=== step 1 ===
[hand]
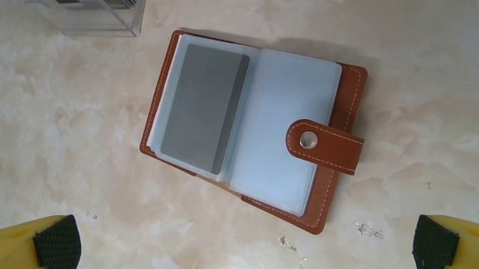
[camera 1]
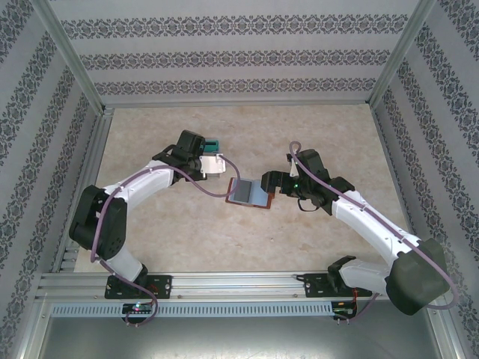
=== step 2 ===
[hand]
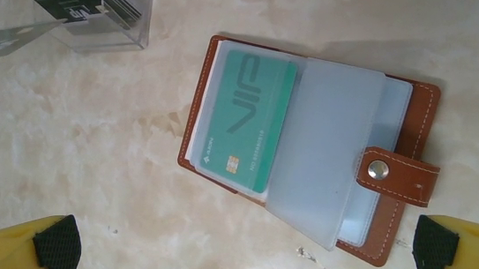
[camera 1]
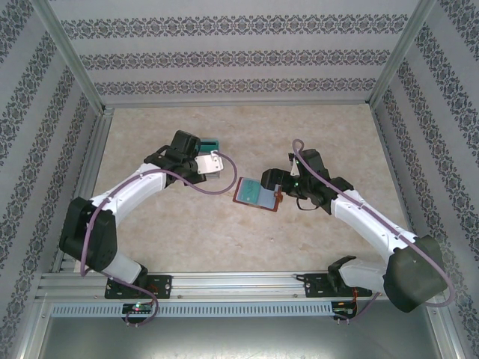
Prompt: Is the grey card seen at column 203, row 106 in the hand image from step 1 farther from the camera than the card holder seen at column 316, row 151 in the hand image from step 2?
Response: Yep

